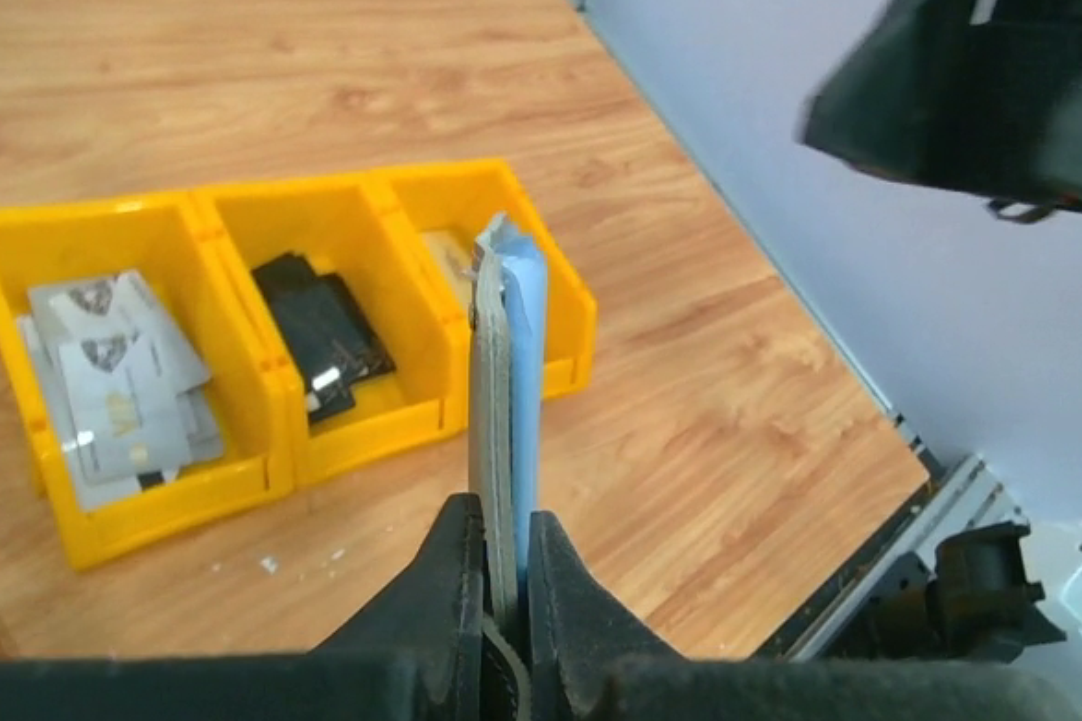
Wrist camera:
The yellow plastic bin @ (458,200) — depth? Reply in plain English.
601 mm from the camera.
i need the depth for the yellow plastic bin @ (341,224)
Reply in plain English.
It's roughly 543 mm from the lens.
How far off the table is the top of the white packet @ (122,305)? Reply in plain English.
It reaches 25 mm.
